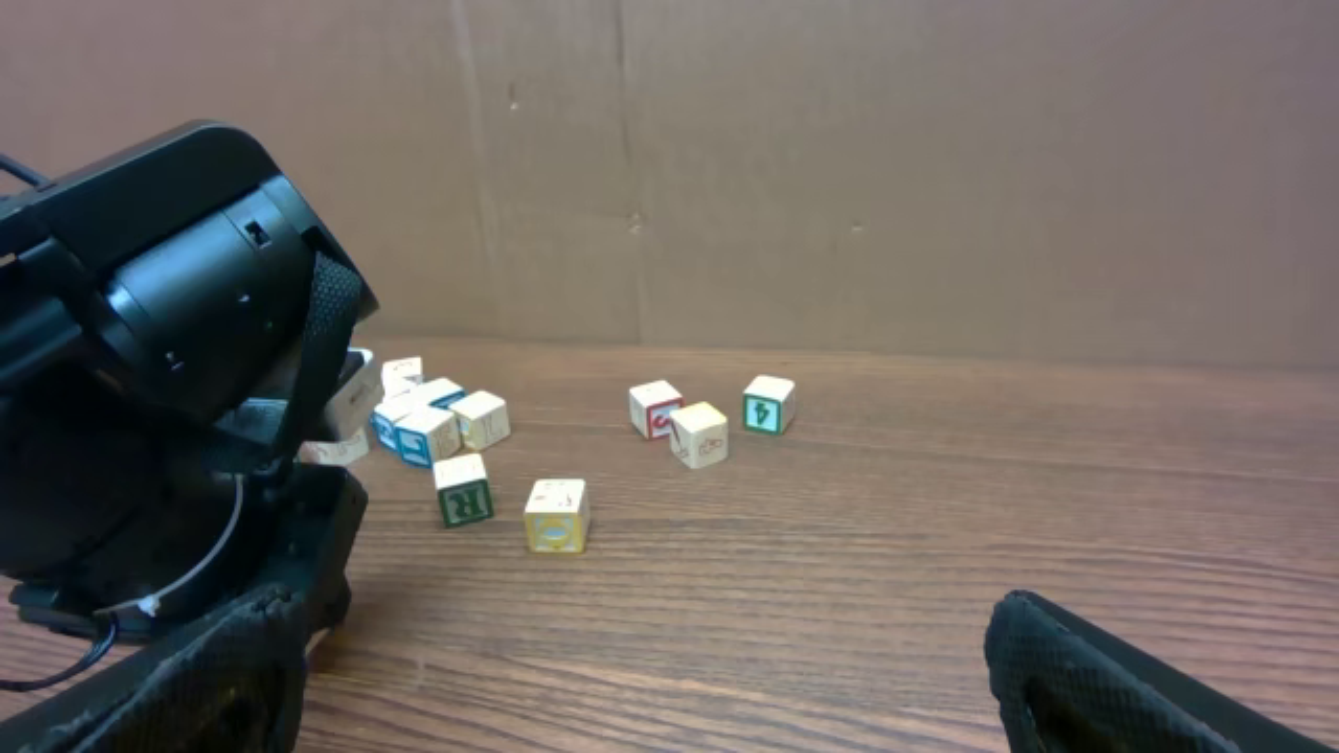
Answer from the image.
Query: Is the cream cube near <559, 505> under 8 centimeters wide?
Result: Yes
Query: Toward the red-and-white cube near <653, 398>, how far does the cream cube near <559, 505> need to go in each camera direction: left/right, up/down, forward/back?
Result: Right: 5.0 centimeters, up: 5.5 centimeters, forward: 10.8 centimeters
